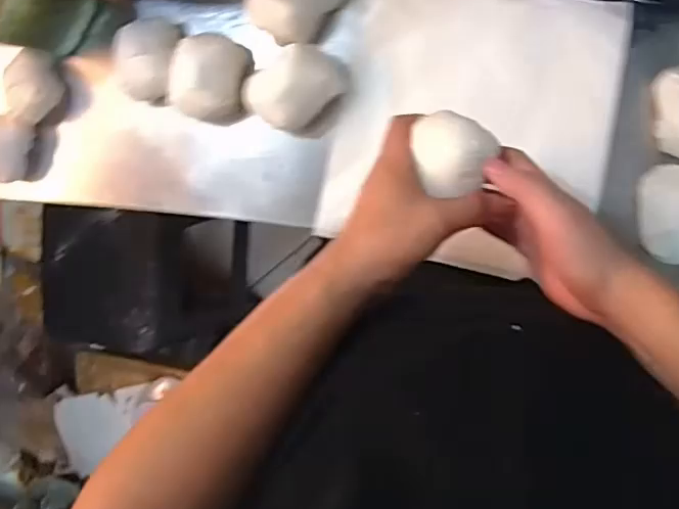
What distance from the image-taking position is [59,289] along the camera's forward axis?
1164 millimetres

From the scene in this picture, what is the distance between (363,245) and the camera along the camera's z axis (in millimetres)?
425

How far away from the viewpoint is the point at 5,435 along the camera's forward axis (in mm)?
1466

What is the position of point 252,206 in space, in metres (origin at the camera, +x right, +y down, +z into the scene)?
(-0.089, -0.050, 0.644)

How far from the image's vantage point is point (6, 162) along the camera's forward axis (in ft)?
2.14

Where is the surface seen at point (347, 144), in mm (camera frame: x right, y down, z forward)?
(7, -107, 607)

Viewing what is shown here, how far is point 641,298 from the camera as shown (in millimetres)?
367

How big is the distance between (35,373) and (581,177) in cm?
149.5

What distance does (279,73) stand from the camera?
1.856ft

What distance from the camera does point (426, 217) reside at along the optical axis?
42.8 centimetres

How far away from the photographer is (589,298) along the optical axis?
0.39 metres

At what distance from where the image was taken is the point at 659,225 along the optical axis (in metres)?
0.51

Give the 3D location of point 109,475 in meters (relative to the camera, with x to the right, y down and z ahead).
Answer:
(-0.142, 0.129, 0.345)
